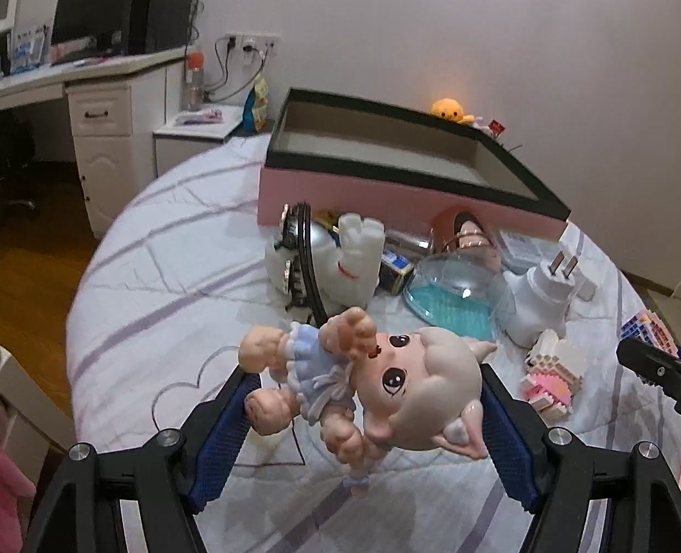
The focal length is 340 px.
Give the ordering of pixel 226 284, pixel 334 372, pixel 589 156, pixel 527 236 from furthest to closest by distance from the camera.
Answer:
pixel 589 156 > pixel 527 236 > pixel 226 284 > pixel 334 372

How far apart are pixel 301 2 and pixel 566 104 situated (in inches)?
51.06

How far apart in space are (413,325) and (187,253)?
14.8cm

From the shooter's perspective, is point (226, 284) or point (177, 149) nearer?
point (226, 284)

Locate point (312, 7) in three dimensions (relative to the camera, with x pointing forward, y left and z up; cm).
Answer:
(105.0, 13.2, 109.7)

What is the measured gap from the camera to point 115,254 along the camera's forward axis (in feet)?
0.610

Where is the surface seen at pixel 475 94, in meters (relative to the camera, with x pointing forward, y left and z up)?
(1.255, -0.587, 0.815)

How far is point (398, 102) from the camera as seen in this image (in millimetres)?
1315

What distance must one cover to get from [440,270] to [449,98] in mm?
1386

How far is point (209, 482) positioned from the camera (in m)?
0.066

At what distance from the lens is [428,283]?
21.4 centimetres

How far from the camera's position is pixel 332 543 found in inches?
3.81

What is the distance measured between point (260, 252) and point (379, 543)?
7.06 inches

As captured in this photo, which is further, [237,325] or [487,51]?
[487,51]

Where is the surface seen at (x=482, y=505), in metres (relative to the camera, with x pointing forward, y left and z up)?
(0.114, -0.061, -0.102)

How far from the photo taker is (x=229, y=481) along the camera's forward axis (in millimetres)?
109

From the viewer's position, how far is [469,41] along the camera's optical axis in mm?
1096

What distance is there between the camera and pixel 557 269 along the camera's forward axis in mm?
180

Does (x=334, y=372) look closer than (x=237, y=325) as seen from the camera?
Yes

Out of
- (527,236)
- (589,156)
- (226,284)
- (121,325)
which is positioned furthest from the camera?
(589,156)

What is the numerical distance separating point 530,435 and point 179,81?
4.977 ft

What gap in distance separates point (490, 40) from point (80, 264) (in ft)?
6.375

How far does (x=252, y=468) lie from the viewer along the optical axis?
115 millimetres
